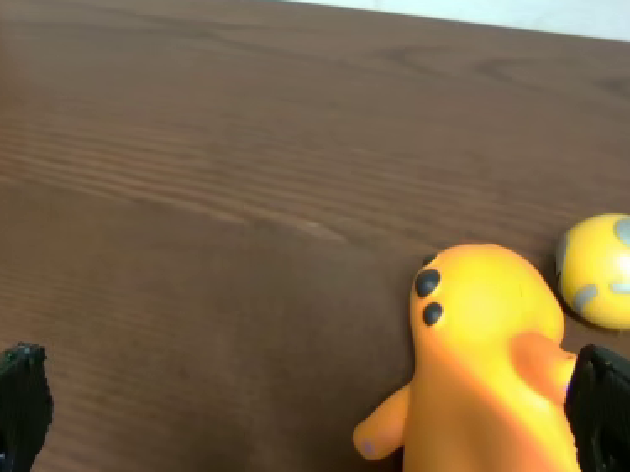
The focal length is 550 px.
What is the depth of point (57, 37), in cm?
52.6
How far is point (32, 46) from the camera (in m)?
0.512
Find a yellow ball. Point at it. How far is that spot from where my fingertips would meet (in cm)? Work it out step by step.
Where the fingertips would meet: pixel (295, 377), depth ≈ 9.5 cm
Yellow ball: pixel (617, 256), depth ≈ 25.5 cm
Forward = object depth − fingertip depth = 25.5 − 9.5 = 16.0 cm
Right of the fingertips ≈ 14.9 cm
Down from the fingertips ≈ 0.0 cm
Total distance = √(forward² + right² + down²) = √(16.0² + 14.9² + 0.0²) = 21.9 cm
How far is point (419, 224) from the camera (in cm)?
34.2
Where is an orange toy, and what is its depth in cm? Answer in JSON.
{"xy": [474, 417], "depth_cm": 18.8}
